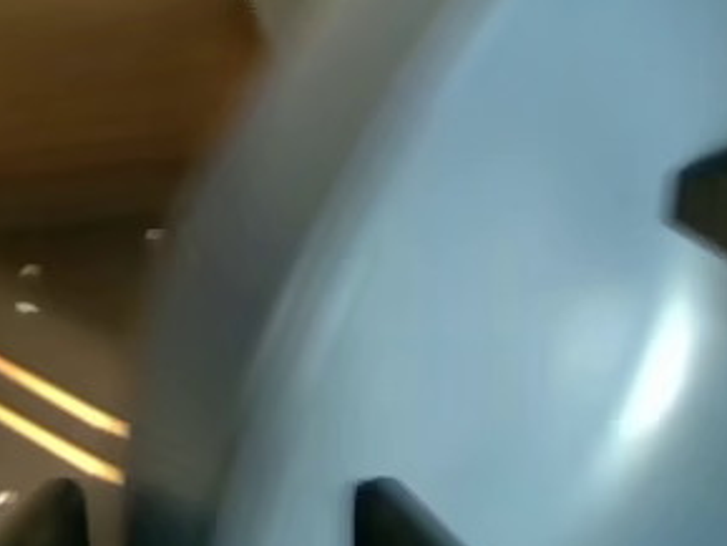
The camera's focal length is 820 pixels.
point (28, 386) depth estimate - 37.8 cm.
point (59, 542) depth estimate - 7.5 cm.
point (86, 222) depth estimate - 41.4 cm.
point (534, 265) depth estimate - 19.0 cm.
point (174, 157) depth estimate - 45.1 cm.
